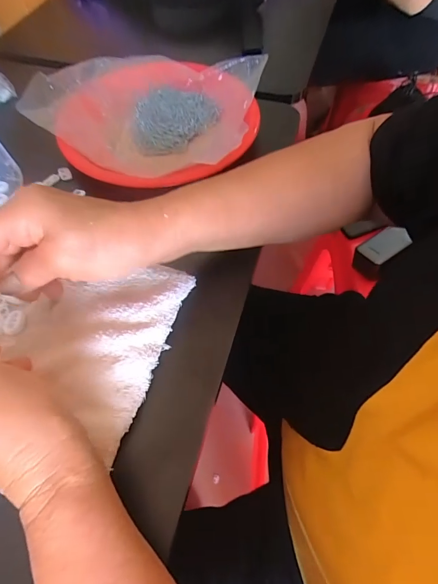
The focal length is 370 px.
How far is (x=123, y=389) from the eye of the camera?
0.27 meters

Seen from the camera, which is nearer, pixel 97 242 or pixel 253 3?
pixel 97 242

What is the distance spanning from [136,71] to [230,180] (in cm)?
29.6

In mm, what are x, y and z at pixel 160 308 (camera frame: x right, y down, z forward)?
(-47, 13, 297)

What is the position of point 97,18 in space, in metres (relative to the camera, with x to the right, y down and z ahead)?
(-0.226, -0.509, 0.686)

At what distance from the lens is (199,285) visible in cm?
32.9

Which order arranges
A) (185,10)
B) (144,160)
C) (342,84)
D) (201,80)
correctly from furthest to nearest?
(342,84) > (185,10) > (201,80) > (144,160)

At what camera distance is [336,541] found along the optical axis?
0.781 feet

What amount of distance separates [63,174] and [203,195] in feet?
0.72

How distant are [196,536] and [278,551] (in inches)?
3.99

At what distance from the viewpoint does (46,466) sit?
187 millimetres

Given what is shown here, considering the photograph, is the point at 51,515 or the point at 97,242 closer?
the point at 51,515

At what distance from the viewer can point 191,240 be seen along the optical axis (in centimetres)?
27.1

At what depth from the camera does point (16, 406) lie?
0.19 metres

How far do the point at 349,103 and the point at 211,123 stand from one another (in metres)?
0.85

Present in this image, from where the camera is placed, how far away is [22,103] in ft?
1.29

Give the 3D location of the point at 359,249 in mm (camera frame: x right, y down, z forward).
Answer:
(244, -75, 640)

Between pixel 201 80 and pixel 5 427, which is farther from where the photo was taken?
pixel 201 80

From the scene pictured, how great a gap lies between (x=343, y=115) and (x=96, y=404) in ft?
3.93

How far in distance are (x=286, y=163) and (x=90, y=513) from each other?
0.28m

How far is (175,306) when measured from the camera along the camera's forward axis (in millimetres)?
308

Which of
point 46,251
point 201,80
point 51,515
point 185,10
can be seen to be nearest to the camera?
point 51,515

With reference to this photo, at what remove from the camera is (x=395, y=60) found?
1013mm
